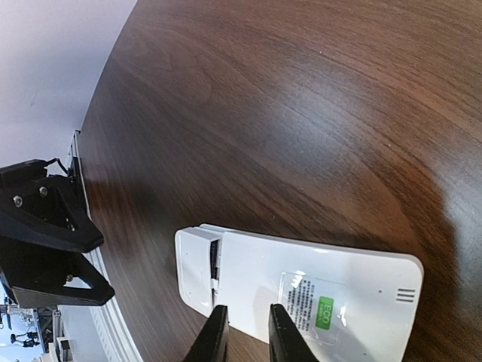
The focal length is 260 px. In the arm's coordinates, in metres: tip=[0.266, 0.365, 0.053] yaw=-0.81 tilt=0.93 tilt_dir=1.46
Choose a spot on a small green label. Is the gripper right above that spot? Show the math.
Small green label: at (325, 305)
Going straight down, the gripper lands at: (299, 297)
Gap right in the picture ~ 0.023 m
Gap up in the picture ~ 0.002 m
Picture right, in the arm's axes = (cos(yaw), sin(yaw)) = (cos(-0.81), sin(-0.81)) = (0.689, -0.724)
Picture up, in the arm's axes = (-sin(yaw), cos(yaw)) = (0.724, 0.689)
Move = gap right * picture right + gap up * picture up = 0.023 * (0.689, -0.724) + 0.002 * (0.724, 0.689) = (0.017, -0.015) m
Target = tip + move = (0.266, 0.365) + (0.017, -0.015) = (0.283, 0.350) m
Length of the move = sqrt(0.017**2 + (-0.015)**2) = 0.023 m
Lined up (within 0.02 m)? 0.023 >= 0.02, so no
